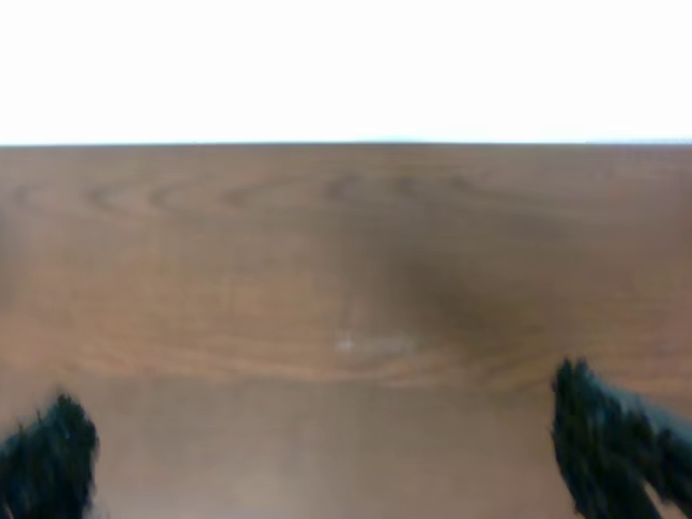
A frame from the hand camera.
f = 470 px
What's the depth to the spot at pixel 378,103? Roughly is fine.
Approximately 61 cm.
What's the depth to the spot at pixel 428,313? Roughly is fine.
Approximately 55 cm.
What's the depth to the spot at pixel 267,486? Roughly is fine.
Approximately 45 cm.
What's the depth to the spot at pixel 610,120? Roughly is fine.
Approximately 65 cm.
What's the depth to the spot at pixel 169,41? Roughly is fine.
Approximately 53 cm.
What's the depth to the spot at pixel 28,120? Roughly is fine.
Approximately 63 cm.
